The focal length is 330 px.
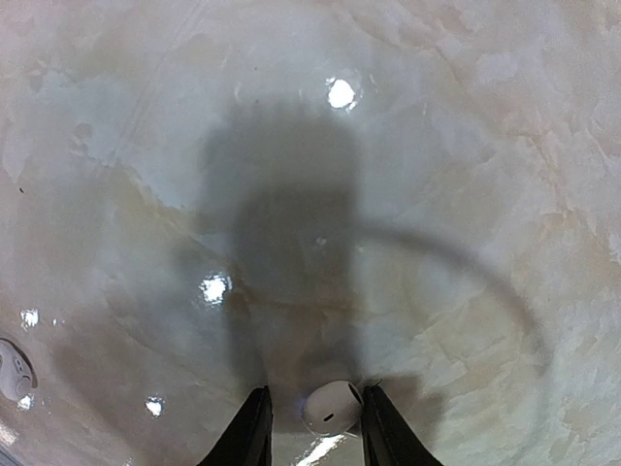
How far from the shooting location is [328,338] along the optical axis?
0.09 m

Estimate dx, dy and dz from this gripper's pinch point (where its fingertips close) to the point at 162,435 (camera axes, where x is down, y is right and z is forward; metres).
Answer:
(0.024, -0.058, 0.007)

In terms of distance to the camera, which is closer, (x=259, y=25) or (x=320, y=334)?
(x=259, y=25)

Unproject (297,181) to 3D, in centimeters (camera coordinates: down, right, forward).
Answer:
(-1.2, -0.3, 7.8)

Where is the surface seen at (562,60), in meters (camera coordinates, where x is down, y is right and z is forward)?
(-0.050, 0.073, 0.068)

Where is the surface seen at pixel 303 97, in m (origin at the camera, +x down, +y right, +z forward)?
(-0.031, -0.002, 0.073)

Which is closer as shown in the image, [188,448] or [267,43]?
[267,43]

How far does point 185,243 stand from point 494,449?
5.71 inches

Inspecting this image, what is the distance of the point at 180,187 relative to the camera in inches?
3.06

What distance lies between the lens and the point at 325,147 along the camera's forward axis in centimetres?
7.6

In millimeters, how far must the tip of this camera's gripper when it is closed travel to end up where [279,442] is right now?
26

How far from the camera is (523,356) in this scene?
0.304ft

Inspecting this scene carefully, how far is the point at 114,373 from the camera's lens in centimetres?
9.3

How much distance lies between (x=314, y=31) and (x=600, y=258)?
4.53 inches

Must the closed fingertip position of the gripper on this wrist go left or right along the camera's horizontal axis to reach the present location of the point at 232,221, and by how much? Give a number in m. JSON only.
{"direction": "left", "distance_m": 0.021}

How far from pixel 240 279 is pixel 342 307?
2.8 cm

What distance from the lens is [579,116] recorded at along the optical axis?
0.07 meters

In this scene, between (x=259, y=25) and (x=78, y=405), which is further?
(x=78, y=405)

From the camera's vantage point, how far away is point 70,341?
9.0cm

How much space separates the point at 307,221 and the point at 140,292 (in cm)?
5.2

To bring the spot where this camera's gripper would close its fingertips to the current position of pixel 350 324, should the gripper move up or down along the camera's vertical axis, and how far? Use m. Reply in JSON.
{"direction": "up", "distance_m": 0.027}

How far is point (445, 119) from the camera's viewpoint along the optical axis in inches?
2.91

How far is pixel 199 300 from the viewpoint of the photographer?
0.09 metres

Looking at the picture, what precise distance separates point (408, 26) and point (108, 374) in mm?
140

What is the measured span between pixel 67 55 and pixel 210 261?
2.91 inches
